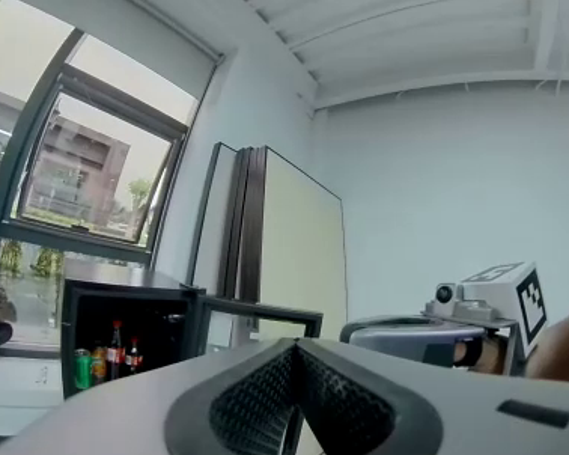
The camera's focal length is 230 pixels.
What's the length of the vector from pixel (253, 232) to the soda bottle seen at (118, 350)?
0.73m
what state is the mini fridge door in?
open
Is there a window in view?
yes, on the left
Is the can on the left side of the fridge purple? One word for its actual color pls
Green
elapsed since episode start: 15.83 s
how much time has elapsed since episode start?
15.83 s have elapsed since episode start.
